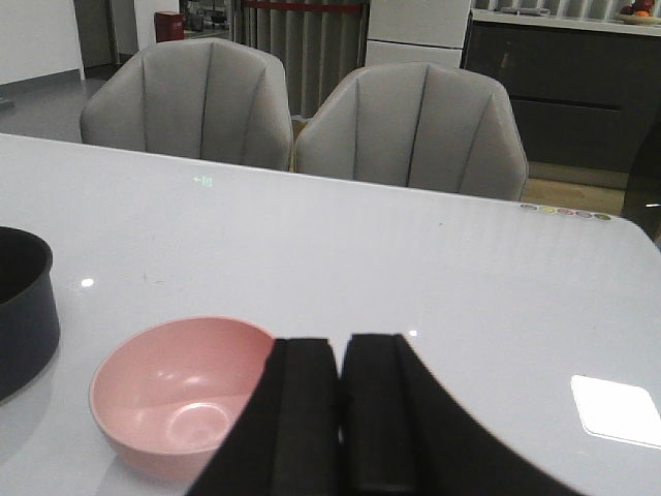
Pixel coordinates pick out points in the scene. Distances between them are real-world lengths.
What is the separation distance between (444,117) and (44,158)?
0.784m

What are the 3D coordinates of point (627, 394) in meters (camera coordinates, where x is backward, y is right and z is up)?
(-0.455, 0.266, -0.140)

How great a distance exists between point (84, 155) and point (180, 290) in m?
0.500

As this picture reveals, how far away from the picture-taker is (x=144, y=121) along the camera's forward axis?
3.932 feet

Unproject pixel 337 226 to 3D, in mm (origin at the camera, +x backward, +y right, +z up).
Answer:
(-721, 14, 13)

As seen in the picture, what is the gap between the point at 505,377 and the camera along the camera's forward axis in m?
0.462

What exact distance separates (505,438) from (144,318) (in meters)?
0.345

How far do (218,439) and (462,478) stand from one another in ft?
1.105

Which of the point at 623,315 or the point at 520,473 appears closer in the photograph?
the point at 520,473

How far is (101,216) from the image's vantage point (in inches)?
27.71

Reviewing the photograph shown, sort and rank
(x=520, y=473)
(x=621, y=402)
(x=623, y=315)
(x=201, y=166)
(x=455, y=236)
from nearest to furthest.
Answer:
(x=520, y=473) < (x=621, y=402) < (x=623, y=315) < (x=455, y=236) < (x=201, y=166)

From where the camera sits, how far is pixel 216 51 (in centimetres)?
120.3

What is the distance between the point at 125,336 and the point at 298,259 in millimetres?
224

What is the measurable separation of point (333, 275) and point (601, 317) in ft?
0.981

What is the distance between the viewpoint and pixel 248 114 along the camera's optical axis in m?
1.160

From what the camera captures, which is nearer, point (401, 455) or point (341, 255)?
point (401, 455)

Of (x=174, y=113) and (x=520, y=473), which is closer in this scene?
(x=520, y=473)

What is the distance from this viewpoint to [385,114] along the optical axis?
1.134 metres

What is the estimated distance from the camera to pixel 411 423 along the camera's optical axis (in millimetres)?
81

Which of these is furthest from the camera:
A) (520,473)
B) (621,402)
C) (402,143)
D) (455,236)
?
(402,143)

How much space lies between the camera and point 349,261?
635 mm

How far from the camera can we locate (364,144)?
1.142 metres

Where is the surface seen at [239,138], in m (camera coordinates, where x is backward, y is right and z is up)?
(-1.182, -0.205, 0.225)
